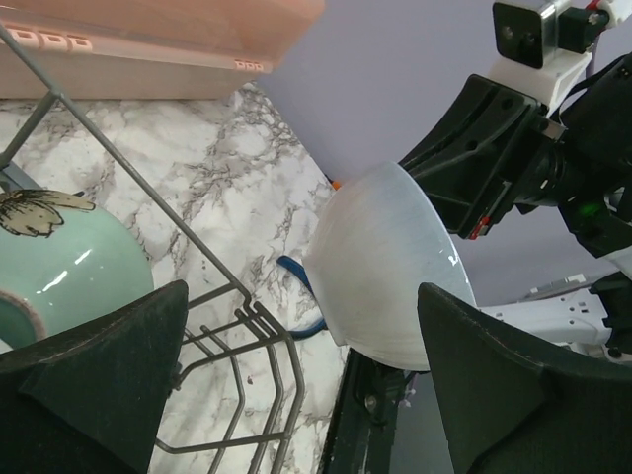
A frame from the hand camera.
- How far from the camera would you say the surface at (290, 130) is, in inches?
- It's roughly 29.0 in from the lens.
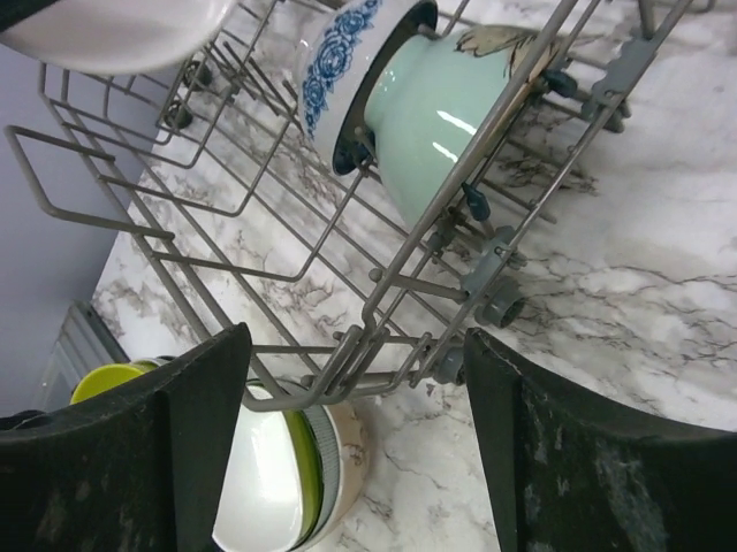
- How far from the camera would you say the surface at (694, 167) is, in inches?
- It's roughly 9.9 in from the lens.
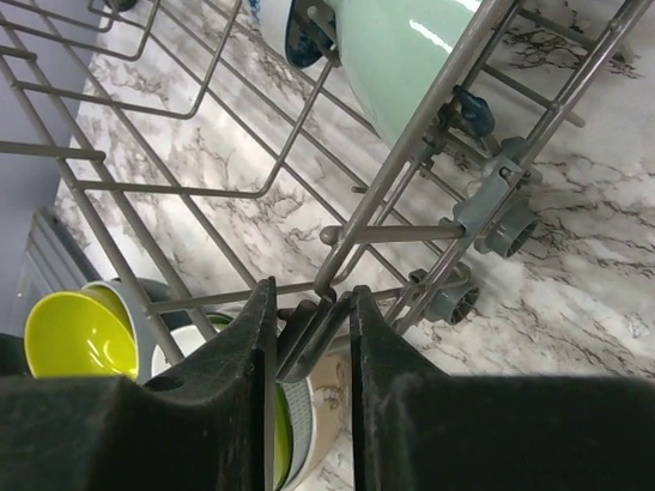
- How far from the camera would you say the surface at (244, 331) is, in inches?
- It's roughly 4.1 in from the lens.
